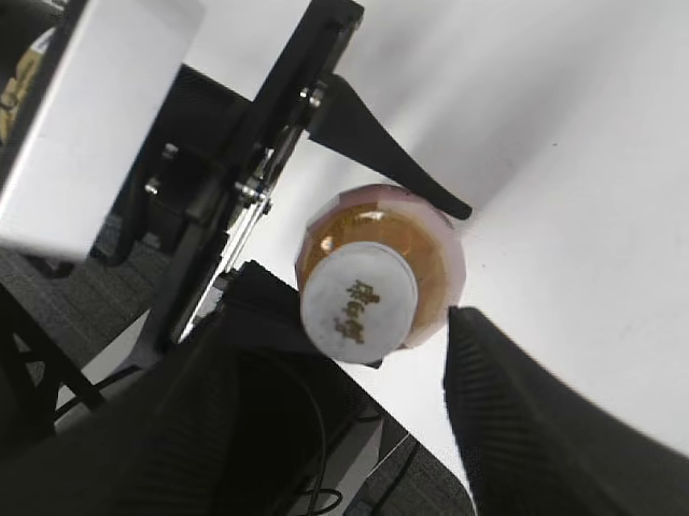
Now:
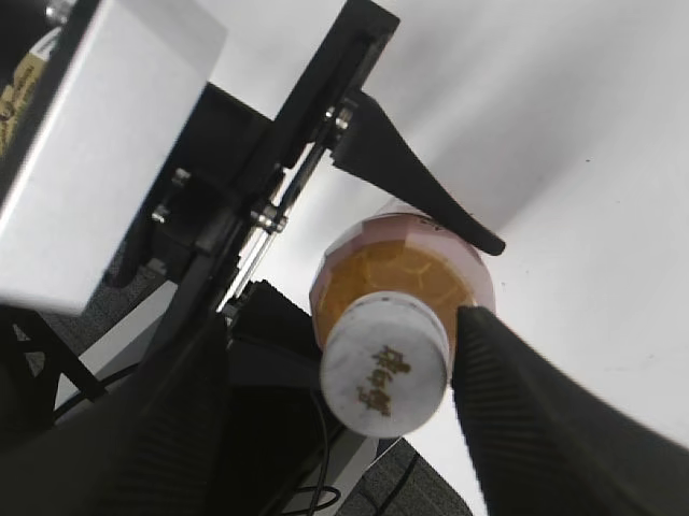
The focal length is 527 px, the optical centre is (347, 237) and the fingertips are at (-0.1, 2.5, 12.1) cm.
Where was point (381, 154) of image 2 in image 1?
[352, 127]
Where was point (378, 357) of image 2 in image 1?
[352, 290]
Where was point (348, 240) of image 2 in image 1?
[326, 211]
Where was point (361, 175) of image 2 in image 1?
[334, 148]
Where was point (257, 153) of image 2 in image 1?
[239, 131]
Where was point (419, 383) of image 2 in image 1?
[388, 311]
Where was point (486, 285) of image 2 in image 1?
[453, 245]
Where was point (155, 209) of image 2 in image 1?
[148, 180]
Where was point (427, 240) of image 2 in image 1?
[398, 203]
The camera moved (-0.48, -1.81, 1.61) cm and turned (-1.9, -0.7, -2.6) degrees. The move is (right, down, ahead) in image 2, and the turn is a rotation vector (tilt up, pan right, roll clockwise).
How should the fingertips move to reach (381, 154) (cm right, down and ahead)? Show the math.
In image 1: (352, 127)
Lens distortion: small
With the camera's turn undone = (352, 127) rotated by (1.9, 0.7, 2.6) degrees = (364, 109)
Disparity in y = 109 - 154 = -45 px
Pixels from centre = 109 - 237 = -128 px
Depth = (focal length * move down - pixels from centre * move ahead) / disparity = (527 * (-1.81) - (-128) * 1.61) / (-45) = (-953.87 - (-206.08)) / (-45) = -747.79 / (-45) = 16.6 cm
Right of the camera = (x - centre x) * depth / focal length = (381 - 347) * 16.6 / 527 = 1.1 cm
Down from the camera = (y - centre y) * depth / focal length = (154 - 237) * 16.6 / 527 = -2.6 cm
From the fingertips = (right, down, depth) - fingertips = (1.1, -2.6, 16.6) - (-0.1, 2.5, 12.1) = (1.2, -5.1, 4.5) cm
Is that point where the fingertips would close? no
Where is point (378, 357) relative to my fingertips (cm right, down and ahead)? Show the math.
In image 1: (352, 290)
Lens distortion: small
With the camera's turn undone = (352, 290) rotated by (1.9, 0.7, 2.6) degrees = (356, 273)
Disparity in y = 273 - 357 = -84 px
Pixels from centre = 273 - 237 = 36 px
Depth = (focal length * move down - pixels from centre * move ahead) / disparity = (527 * (-1.81) - 36 * 1.61) / (-84) = (-953.87 - 57.96) / (-84) = -1011.83 / (-84) = 12.0 cm
Right of the camera = (x - centre x) * depth / focal length = (378 - 347) * 12.0 / 527 = 0.7 cm
Down from the camera = (y - centre y) * depth / focal length = (357 - 237) * 12.0 / 527 = 2.7 cm
From the fingertips = (right, down, depth) - fingertips = (0.7, 2.7, 12.0) - (-0.1, 2.5, 12.1) = (0.8, 0.2, -0.1) cm
Is that point where the fingertips would close? yes
